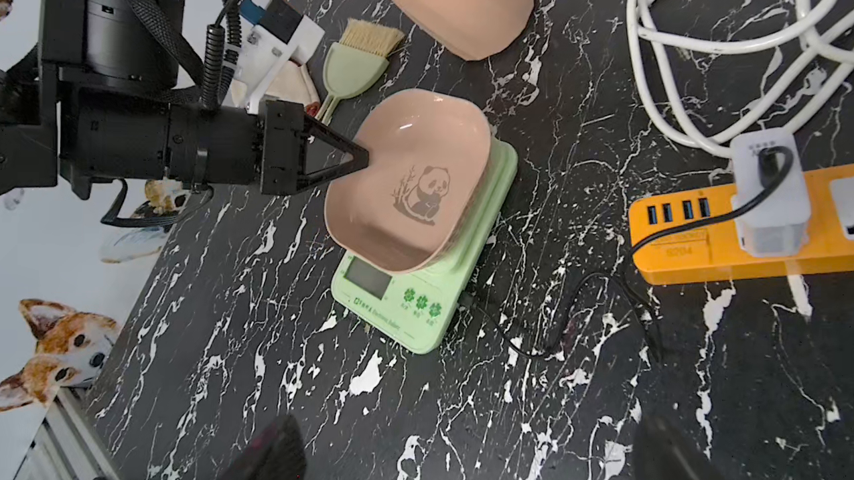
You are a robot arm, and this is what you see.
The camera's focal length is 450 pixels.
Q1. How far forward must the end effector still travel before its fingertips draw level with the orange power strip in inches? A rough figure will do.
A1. 7

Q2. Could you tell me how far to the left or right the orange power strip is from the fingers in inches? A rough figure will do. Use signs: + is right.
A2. 5

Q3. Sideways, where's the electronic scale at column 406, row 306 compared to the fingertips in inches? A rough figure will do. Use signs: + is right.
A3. -2

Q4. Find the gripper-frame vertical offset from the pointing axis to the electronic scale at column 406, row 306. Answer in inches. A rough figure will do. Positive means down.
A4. 7

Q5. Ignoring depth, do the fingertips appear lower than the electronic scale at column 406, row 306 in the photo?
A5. yes

